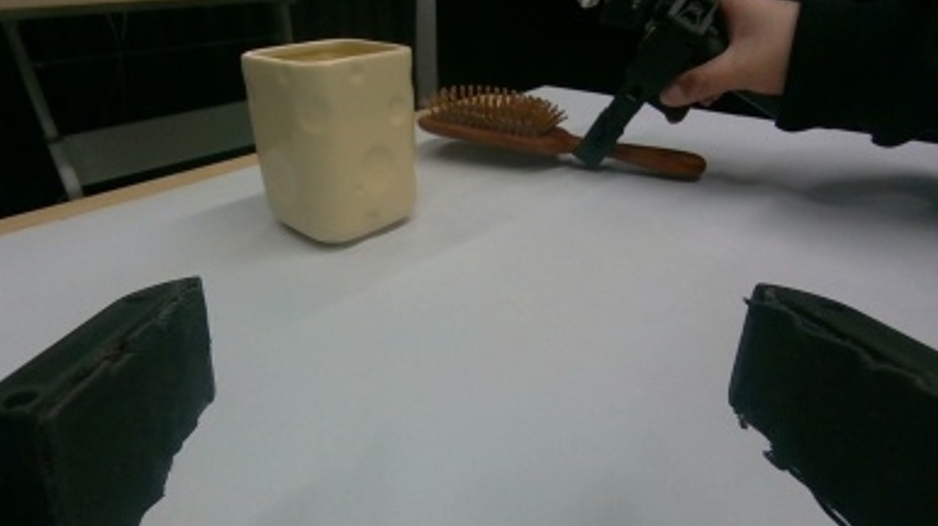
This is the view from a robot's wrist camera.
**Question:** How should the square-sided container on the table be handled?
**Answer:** It should be gripped gently but securely by its sides, as it may break if dropped.

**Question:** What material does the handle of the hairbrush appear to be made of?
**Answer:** Brown wood

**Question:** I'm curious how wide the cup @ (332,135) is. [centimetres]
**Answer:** 9.8 cm.

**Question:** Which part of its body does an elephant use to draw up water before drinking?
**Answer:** An elephant uses its trunk to draw up water.

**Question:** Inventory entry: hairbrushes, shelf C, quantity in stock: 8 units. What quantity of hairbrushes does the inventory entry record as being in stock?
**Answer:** The inventory entry records 8 units in stock.

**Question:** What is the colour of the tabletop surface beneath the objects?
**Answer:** White or pale grey

